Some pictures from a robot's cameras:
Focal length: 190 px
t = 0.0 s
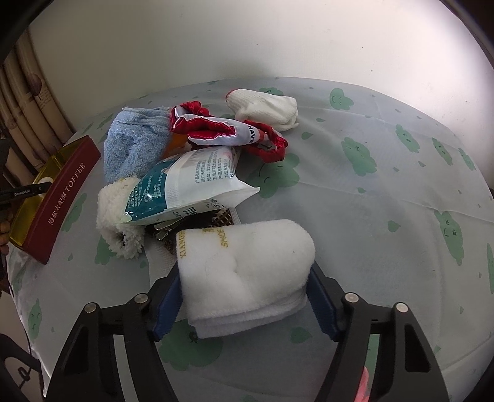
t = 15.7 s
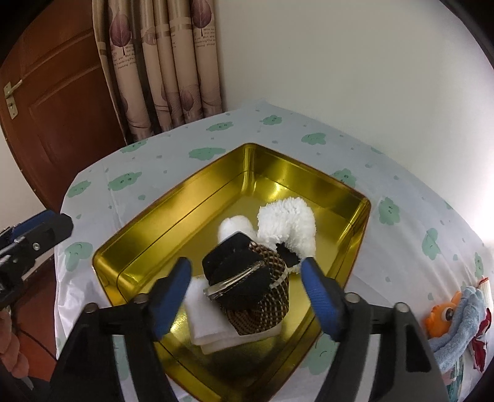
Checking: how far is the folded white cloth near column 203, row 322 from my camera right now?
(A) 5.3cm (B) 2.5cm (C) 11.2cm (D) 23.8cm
C

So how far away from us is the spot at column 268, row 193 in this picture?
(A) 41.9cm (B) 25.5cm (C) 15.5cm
B

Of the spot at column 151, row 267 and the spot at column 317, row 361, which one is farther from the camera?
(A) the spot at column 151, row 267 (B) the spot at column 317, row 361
A

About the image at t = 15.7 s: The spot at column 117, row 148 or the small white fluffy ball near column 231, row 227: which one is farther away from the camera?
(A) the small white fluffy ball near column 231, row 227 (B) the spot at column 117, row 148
B

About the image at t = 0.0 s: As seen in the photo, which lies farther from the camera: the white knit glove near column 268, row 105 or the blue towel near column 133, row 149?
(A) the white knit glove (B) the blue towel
A

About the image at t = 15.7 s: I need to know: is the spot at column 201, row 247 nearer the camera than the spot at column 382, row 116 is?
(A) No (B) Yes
B

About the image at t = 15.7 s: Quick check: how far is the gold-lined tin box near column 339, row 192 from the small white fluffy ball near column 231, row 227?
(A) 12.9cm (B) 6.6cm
A

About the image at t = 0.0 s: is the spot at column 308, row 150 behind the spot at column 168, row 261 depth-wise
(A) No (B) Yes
B

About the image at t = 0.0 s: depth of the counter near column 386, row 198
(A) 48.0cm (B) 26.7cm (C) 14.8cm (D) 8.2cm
C

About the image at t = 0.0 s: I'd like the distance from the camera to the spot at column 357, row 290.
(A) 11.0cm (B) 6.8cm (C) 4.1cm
A

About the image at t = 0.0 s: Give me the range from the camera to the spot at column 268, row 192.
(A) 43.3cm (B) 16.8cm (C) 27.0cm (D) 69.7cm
B

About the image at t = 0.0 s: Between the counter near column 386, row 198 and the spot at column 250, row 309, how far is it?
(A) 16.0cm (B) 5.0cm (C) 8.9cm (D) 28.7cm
A

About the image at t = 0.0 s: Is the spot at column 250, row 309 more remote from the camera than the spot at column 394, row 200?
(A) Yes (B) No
B

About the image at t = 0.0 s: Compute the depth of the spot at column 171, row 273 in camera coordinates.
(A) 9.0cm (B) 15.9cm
A

